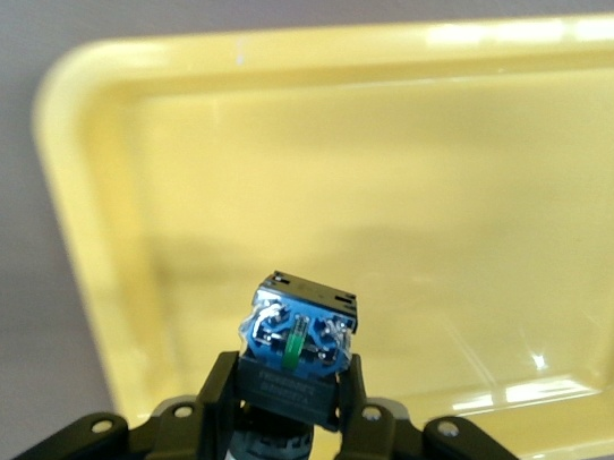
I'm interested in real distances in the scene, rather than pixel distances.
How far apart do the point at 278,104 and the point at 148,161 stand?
66mm

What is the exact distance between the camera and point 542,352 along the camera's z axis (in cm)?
28.0

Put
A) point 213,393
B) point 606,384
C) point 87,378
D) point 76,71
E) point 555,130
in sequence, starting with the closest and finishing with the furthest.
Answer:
1. point 213,393
2. point 76,71
3. point 555,130
4. point 87,378
5. point 606,384

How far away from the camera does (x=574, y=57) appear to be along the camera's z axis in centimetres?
19.7

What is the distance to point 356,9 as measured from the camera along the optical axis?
19.1 cm

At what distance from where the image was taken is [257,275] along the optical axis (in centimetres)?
23.6

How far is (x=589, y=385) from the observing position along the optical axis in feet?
0.973

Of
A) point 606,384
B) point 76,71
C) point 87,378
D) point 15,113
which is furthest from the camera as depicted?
point 606,384

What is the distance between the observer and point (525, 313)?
26.6cm

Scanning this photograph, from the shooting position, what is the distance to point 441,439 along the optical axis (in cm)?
10.4

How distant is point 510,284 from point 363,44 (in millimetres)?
167

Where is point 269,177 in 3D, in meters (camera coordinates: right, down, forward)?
(-0.019, -0.026, 0.216)

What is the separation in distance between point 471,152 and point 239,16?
131mm

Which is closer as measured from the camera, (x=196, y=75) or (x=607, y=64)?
(x=196, y=75)

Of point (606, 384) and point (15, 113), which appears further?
point (606, 384)

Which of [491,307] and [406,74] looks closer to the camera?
[406,74]

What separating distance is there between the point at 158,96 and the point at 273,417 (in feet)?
0.459

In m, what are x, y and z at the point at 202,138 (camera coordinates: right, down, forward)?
(-0.049, -0.043, 0.206)

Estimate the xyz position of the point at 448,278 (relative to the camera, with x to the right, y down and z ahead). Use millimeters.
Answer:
(81, 27, 250)

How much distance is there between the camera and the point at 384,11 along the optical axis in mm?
193

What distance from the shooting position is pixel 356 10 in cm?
19.1

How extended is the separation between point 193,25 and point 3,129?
9.6 cm

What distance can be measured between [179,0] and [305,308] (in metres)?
0.140
